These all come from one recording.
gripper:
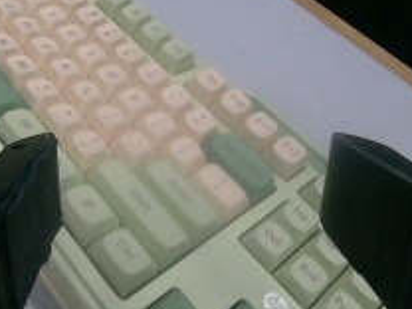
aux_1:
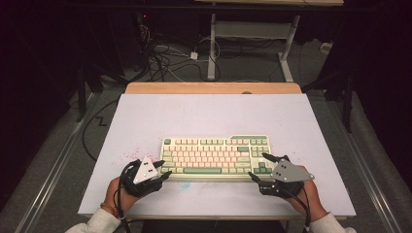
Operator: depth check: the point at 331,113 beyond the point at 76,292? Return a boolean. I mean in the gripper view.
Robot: True
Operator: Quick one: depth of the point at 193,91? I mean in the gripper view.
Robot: About 9.2 in.
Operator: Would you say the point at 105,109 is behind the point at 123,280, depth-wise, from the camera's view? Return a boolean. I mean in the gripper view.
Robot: True
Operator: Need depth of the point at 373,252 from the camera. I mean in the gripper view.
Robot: About 3.5 in.
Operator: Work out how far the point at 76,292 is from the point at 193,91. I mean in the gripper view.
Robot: About 5.0 in.
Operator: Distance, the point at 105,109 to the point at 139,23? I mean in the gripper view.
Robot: About 3.1 in.
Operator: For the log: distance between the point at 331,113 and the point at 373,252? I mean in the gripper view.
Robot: About 10.4 in.
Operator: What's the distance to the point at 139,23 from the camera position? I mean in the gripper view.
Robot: About 9.9 in.
